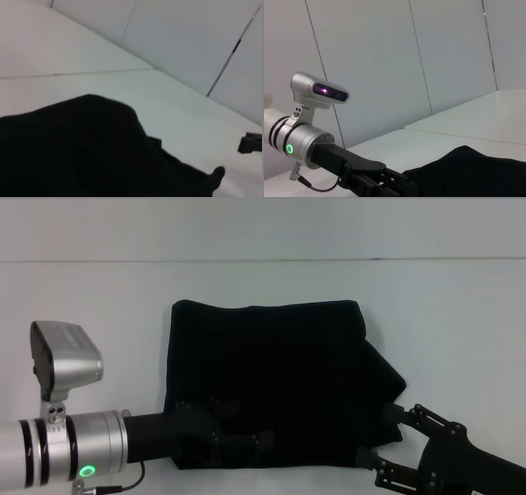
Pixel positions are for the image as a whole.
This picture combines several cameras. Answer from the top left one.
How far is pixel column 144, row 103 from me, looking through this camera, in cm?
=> 52.3
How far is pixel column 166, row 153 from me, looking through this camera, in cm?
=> 36.1
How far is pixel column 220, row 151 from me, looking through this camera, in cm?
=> 46.2
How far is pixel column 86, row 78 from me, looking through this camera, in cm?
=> 52.0
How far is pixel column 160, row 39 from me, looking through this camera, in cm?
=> 83.6
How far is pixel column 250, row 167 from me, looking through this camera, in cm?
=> 44.7
